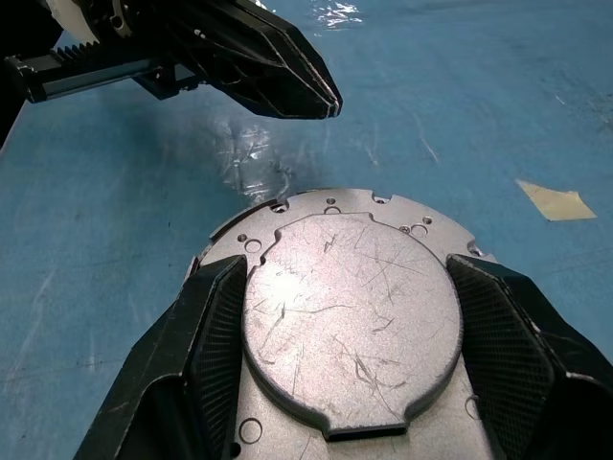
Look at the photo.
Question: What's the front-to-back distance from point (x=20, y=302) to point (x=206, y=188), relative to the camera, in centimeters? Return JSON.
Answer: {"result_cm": 4.0}

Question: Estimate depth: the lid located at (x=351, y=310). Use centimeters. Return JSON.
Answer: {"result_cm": 8.8}

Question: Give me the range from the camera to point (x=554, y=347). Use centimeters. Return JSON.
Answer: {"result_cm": 6.2}

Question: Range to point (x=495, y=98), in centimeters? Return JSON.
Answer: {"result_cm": 23.9}

